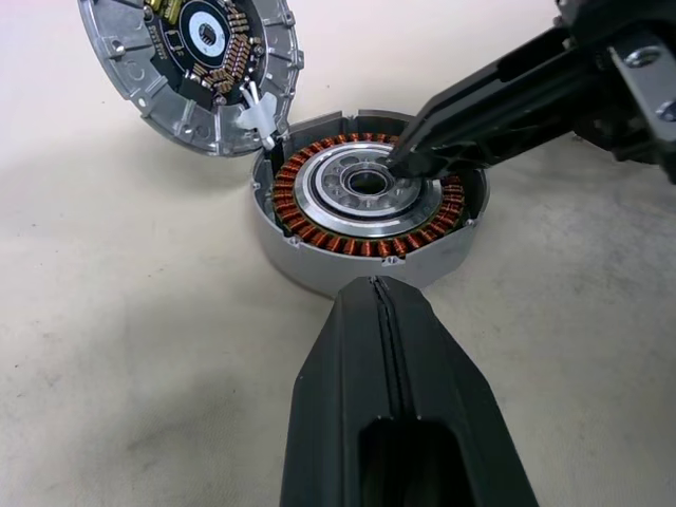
Query: How far does the camera sit from point 502,113? (Unit: cm) Roughly is fine.
Result: 13
Query: What depth does the camera see the white connector seen at 258,115 at? (Unit: cm) Roughly is fine.
Result: 16
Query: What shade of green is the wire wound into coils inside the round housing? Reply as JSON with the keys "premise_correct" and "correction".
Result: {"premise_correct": false, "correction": "The wound wire is copper-orange, not green."}
Query: Now find how far the motor housing seen at 316,264 is from point 281,351. (Unit: cm) Roughly is fine.
Result: 3
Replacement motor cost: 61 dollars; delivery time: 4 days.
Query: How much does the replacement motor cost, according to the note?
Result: 61 dollars
Query: Tell me the distance from the viewpoint to the motor housing seen at 316,264. (Unit: cm) Roughly is fine.
Result: 14
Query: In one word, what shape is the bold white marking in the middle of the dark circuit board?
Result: Ring
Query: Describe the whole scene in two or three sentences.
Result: An opened round motor sits on a pale, slightly marked surface, with a ring of copper coils and a metal bearing hub visible inside its grey housing. A round metal cover carrying a dark circuit board is at the upper left. Black gripper fingers reach in from the bottom and the upper right.
